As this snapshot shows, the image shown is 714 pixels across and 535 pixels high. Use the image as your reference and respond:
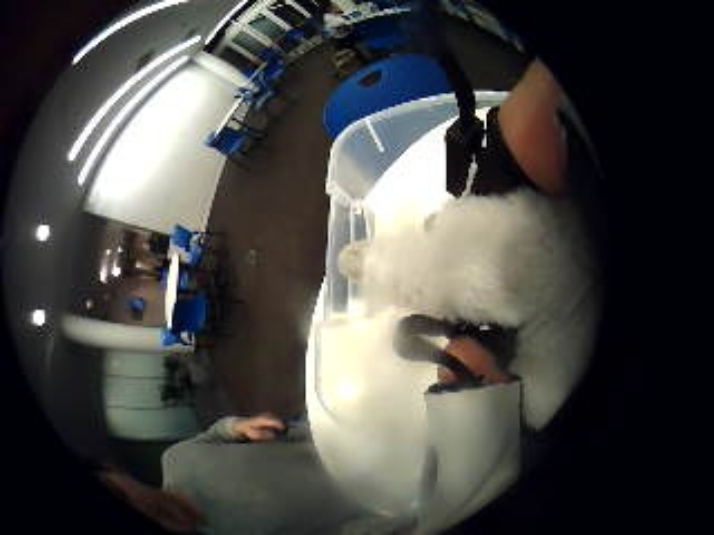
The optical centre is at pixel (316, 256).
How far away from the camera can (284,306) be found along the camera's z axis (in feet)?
5.465

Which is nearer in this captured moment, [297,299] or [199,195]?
[297,299]

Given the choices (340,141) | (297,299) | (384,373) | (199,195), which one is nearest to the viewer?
(384,373)

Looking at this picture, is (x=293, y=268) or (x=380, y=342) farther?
(x=293, y=268)

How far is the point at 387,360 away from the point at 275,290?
1.750 meters

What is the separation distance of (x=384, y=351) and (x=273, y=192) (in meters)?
2.318

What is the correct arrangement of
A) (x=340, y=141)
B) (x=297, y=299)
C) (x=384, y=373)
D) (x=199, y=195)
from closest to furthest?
(x=384, y=373), (x=340, y=141), (x=297, y=299), (x=199, y=195)

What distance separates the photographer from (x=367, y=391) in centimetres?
11.5

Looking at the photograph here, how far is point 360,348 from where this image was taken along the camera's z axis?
0.429 ft

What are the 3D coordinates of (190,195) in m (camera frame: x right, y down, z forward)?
(-3.084, -1.495, 3.493)

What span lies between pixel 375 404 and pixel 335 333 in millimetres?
70

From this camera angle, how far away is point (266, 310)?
1.812 metres

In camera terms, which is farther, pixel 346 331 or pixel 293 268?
pixel 293 268

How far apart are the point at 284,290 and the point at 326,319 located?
5.348 feet

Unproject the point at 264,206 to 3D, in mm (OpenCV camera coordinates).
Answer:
(-705, -672, 2224)

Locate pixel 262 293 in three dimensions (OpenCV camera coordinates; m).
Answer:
(-0.627, 0.429, 1.910)

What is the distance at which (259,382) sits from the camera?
170.0 cm

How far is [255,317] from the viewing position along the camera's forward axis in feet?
6.273

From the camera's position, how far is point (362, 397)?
0.367 feet

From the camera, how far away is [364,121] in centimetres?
15.1

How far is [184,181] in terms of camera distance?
3.319m

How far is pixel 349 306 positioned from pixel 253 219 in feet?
8.001

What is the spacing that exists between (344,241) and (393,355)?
110 mm
